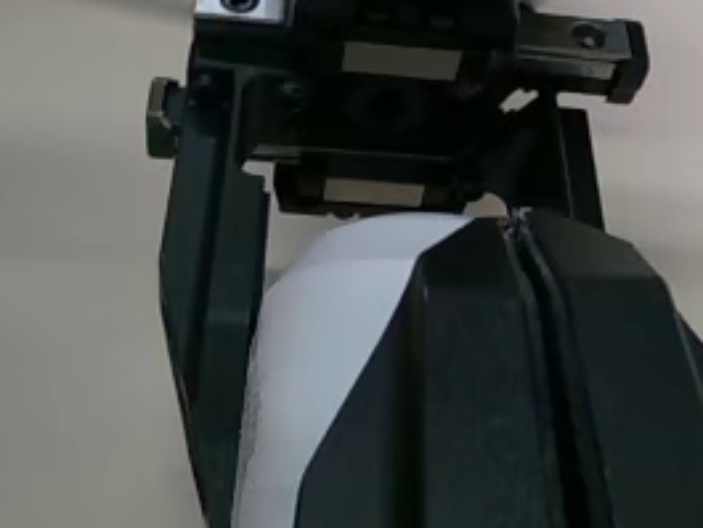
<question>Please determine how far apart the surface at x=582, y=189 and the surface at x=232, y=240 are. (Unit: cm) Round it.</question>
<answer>6 centimeters</answer>
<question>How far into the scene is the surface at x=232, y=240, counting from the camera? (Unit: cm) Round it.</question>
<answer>16 centimeters</answer>
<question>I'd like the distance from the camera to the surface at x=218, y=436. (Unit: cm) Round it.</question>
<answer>15 centimeters</answer>
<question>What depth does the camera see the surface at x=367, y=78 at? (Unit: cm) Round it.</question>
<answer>17 centimeters</answer>
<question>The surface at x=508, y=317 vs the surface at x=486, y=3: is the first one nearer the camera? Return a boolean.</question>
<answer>true</answer>
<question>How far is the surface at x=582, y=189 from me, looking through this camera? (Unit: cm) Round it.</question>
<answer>17 centimeters</answer>
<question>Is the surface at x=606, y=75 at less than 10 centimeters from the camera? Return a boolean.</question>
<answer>false</answer>
